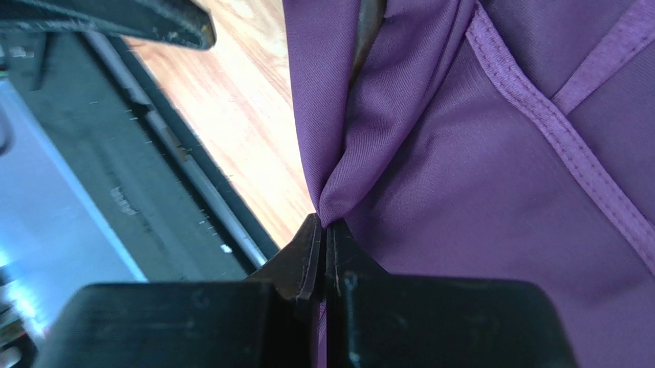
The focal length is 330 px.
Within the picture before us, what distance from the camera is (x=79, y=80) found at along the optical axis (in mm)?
249

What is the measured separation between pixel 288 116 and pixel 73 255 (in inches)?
13.55

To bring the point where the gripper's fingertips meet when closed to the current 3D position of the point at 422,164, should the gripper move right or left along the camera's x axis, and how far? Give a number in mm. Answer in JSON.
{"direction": "right", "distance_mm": 40}

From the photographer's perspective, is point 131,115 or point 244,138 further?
point 131,115

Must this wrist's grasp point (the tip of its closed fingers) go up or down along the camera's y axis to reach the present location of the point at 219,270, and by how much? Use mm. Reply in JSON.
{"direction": "down", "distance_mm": 45}

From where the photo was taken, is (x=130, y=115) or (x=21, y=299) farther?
(x=21, y=299)

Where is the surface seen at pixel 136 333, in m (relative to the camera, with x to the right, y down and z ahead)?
(-0.018, 0.014, 0.031)

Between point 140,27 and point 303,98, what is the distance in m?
0.058

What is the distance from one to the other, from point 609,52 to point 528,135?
31 mm

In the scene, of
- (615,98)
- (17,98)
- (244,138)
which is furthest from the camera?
(17,98)

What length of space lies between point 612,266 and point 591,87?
0.206ft

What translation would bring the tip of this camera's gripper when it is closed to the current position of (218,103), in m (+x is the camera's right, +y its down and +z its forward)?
(-0.059, -0.062, 0.038)

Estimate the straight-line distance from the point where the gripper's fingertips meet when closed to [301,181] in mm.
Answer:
32

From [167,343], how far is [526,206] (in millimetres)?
129

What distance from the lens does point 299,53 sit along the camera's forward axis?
119mm

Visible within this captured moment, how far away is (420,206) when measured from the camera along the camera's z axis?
5.41 inches

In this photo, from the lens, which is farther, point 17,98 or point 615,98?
point 17,98

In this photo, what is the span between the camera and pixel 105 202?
0.918 ft

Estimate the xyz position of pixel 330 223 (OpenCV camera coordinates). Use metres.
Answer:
(0.003, 0.016, 0.126)

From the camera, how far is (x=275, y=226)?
0.638 ft

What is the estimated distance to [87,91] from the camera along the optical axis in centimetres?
24.8

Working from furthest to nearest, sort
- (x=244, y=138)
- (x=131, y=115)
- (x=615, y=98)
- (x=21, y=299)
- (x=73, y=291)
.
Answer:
(x=21, y=299) > (x=73, y=291) > (x=131, y=115) > (x=244, y=138) > (x=615, y=98)

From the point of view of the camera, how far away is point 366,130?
0.398 feet

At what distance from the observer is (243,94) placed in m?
0.176

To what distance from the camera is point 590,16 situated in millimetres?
98

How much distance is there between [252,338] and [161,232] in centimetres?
25.2

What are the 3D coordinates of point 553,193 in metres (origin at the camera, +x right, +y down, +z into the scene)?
(0.082, 0.004, 0.117)
